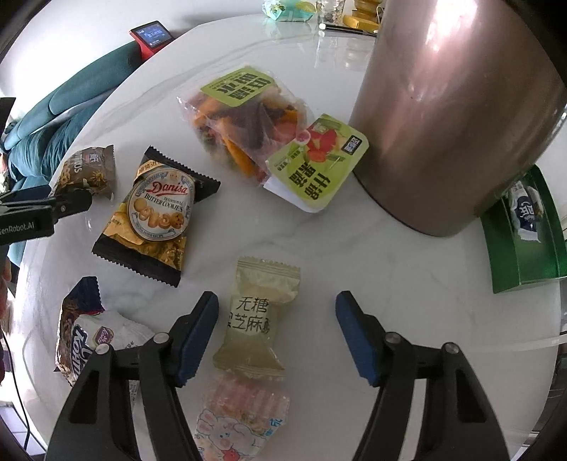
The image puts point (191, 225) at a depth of 0.142 metres.
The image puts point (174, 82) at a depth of 0.226 metres.
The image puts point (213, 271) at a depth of 0.130 metres.
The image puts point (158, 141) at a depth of 0.176 metres.
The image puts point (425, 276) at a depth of 0.127 metres.
